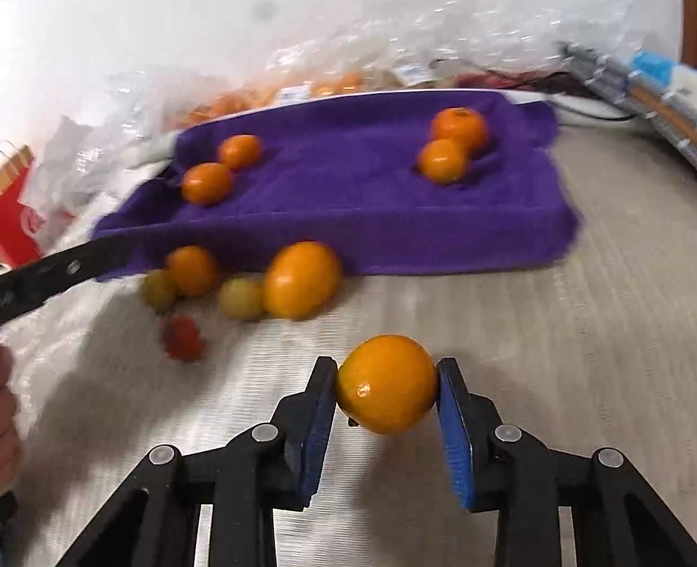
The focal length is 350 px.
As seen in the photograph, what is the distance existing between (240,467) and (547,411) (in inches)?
4.58

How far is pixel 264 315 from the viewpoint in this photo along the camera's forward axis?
0.19m

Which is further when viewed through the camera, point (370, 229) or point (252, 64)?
point (252, 64)

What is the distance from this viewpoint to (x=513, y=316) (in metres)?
0.15

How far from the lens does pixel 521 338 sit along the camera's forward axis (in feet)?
0.47

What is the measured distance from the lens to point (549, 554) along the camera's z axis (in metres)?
0.04

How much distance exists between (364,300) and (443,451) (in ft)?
0.29

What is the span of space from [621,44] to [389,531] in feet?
1.94

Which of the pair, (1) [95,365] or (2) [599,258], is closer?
(2) [599,258]

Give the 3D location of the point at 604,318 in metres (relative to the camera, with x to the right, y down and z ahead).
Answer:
(0.125, 0.018, 0.138)

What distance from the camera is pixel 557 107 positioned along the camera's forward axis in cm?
26.6

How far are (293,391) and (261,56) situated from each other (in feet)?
1.67

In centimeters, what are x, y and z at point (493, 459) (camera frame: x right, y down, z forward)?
(3.1, 4.0, 6.6)

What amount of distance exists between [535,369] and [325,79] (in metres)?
0.41

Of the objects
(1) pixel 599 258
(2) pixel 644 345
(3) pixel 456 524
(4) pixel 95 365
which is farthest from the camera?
(4) pixel 95 365

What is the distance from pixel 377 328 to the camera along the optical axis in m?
0.17

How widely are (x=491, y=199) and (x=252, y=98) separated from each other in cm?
39.2

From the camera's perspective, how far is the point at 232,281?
0.18 metres

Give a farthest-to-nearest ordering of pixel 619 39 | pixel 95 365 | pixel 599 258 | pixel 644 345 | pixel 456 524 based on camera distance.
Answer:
1. pixel 619 39
2. pixel 95 365
3. pixel 599 258
4. pixel 644 345
5. pixel 456 524

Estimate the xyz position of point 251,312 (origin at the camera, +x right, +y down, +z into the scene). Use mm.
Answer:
(-51, 15, 177)

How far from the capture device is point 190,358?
169 mm

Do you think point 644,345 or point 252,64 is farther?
point 252,64

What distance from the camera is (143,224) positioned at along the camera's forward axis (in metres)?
0.26
